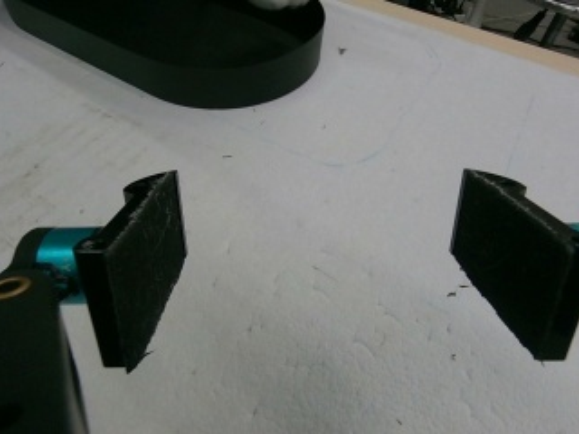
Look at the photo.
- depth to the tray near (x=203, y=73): 240 millimetres
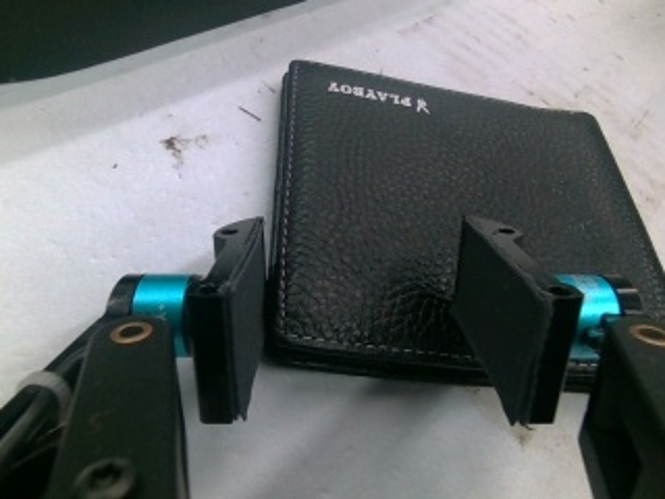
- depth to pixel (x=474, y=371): 103 millimetres
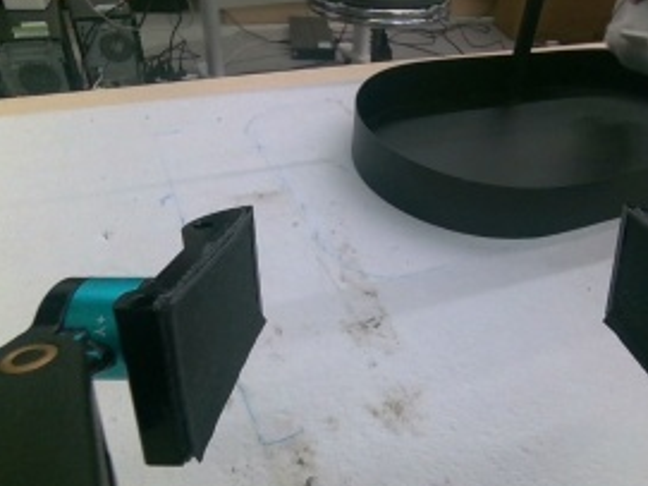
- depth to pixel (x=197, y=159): 297 millimetres
